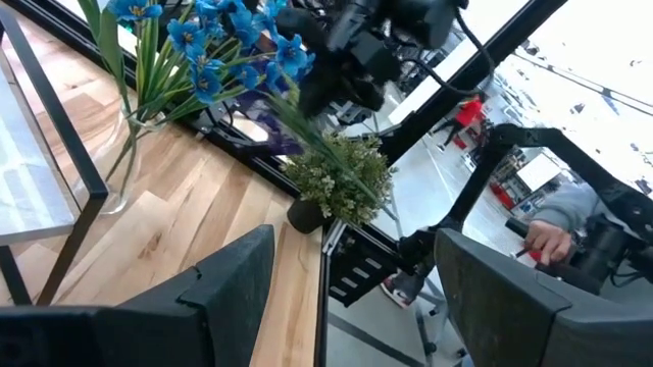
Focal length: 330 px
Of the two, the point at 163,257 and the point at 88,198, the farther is the point at 163,257.
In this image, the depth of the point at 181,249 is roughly 0.44 m.
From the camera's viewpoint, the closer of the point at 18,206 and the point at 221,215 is the point at 18,206.
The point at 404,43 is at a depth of 0.39 m.
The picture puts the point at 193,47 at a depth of 0.28 m.
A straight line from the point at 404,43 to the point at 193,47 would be 0.24 m long.
